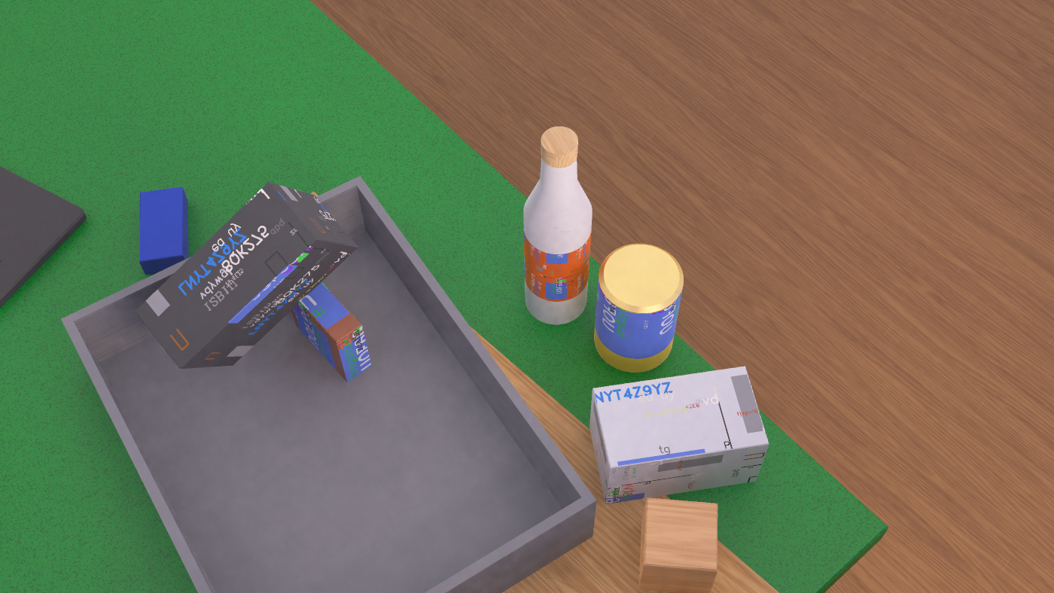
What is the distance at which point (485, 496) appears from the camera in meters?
1.025

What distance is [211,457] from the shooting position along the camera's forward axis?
104.8 cm

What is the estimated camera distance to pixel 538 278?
1.071 meters

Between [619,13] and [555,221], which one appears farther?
[619,13]

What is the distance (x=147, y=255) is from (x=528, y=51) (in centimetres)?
147.3

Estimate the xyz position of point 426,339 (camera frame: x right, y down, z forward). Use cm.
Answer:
(-9.5, 4.1, 111.4)

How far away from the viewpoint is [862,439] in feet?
6.496

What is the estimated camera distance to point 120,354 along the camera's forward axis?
1.107 meters

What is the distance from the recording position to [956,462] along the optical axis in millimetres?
1956

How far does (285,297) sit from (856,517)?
1.731 feet

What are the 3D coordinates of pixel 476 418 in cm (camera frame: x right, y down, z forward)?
(-4.5, 11.1, 106.7)

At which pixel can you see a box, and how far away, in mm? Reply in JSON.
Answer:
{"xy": [245, 278], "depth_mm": 969}

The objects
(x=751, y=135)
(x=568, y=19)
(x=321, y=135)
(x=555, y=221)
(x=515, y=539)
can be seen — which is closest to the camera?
(x=515, y=539)

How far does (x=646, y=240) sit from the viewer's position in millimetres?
2213

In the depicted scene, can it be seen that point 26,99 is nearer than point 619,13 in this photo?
Yes

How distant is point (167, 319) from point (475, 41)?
163.6 centimetres

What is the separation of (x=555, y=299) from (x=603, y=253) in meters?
1.117

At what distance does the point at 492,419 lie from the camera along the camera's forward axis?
1.067 metres

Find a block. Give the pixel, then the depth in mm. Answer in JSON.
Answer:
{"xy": [162, 229], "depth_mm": 1164}
